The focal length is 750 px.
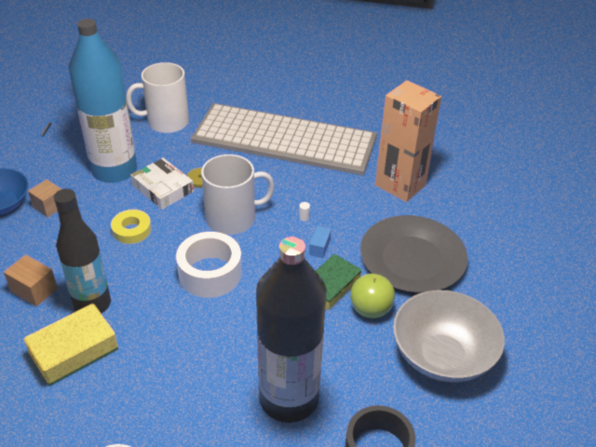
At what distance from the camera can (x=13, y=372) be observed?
1.112 metres

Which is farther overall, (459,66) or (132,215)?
(459,66)

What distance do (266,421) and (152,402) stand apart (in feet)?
0.552

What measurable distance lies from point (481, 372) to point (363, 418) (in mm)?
184

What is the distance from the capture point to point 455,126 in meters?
1.583

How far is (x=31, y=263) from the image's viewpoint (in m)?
1.209

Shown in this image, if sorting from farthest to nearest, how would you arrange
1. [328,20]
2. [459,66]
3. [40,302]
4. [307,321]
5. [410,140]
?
[328,20], [459,66], [410,140], [40,302], [307,321]

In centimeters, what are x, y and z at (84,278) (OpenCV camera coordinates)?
(-32.2, 8.4, 113.1)

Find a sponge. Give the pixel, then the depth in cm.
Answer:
(71, 344), 110.2 cm

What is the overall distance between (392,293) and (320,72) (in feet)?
2.368

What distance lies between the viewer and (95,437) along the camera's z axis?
1038 millimetres

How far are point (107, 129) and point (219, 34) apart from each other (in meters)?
0.592

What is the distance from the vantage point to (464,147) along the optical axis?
1.530 m

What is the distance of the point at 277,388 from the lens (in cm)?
100.7

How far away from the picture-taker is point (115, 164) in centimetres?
139.9

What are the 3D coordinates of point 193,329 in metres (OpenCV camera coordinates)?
(-0.165, 0.166, 1.178)

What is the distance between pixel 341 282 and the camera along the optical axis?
1.220 meters

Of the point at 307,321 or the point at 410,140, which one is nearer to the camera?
the point at 307,321

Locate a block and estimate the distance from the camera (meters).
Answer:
(31, 280), 1.181 meters
